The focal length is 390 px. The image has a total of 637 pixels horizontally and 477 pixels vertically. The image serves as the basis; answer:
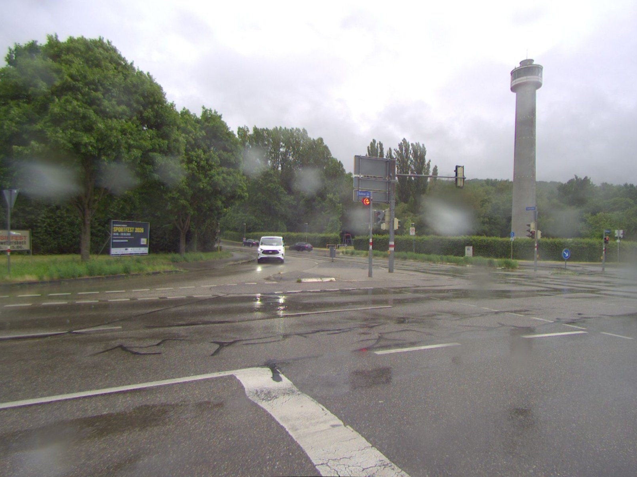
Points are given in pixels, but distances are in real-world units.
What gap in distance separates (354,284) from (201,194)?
17.7 meters

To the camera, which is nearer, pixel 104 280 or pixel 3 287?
pixel 3 287

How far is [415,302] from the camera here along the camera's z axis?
979 centimetres

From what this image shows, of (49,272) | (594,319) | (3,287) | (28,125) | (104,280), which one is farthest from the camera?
(28,125)

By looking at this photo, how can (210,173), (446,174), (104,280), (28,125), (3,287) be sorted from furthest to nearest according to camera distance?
(210,173) → (446,174) → (28,125) → (104,280) → (3,287)

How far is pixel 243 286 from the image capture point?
12660 millimetres

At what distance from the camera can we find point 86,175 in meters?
20.4

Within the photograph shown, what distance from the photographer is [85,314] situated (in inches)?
844

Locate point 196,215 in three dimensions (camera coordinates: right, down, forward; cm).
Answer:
(-1367, -247, 4391)

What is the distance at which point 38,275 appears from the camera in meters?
13.6

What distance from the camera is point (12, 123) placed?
1763 cm

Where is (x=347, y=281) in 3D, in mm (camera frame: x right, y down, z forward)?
(1065, 1527, 14464)

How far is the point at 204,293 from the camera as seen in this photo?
11.0m

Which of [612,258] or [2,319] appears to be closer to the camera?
[2,319]

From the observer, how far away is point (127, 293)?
10.6 meters

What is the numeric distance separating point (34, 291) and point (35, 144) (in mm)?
7089

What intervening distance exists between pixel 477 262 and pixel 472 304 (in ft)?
75.7

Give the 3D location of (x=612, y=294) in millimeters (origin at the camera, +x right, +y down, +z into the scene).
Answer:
(9165, 1674, 12184)

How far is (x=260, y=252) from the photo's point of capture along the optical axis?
95.8 feet

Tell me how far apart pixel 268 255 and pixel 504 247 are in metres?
33.5

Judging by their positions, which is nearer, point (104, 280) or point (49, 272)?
point (49, 272)

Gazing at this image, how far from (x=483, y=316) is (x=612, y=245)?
5191cm

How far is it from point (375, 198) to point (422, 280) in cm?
694
